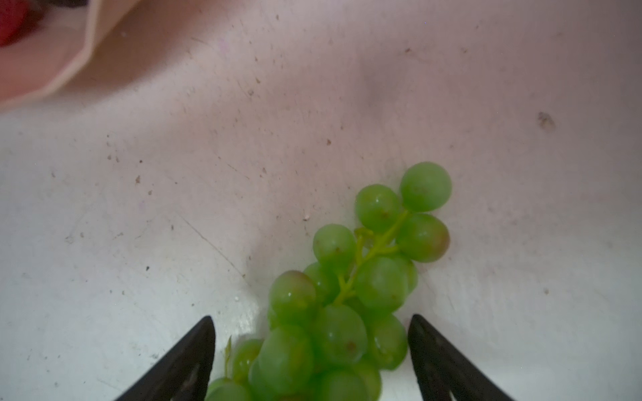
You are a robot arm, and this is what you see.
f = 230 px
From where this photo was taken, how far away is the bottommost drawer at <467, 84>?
not found

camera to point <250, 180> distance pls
11 cm

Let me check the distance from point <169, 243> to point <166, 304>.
3 cm

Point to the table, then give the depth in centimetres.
<312, 104>, 11 cm

